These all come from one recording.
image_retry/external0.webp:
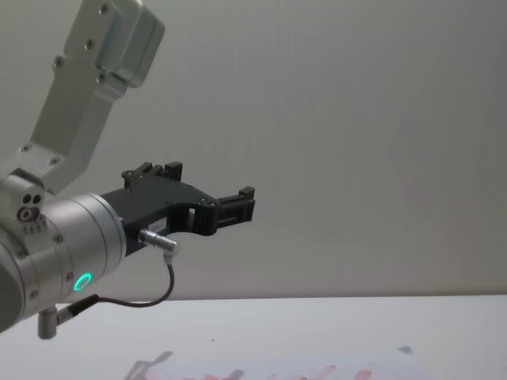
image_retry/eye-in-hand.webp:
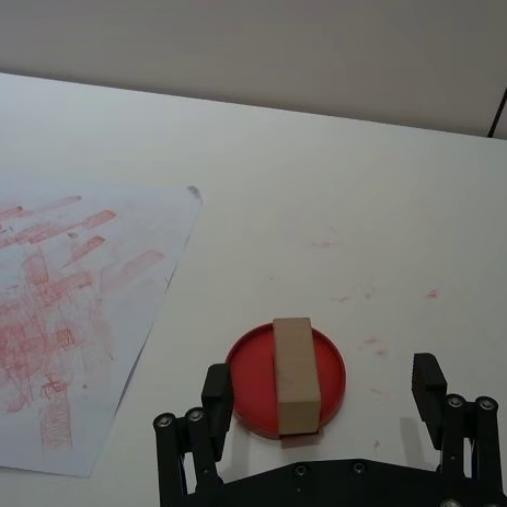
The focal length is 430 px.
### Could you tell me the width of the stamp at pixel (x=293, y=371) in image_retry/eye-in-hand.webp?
From the image, the width of the stamp at pixel (x=293, y=371) in image_retry/eye-in-hand.webp is estimated at 0.7 inches.

